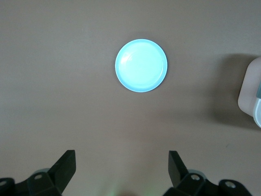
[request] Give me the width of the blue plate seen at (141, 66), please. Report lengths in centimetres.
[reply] 18.6
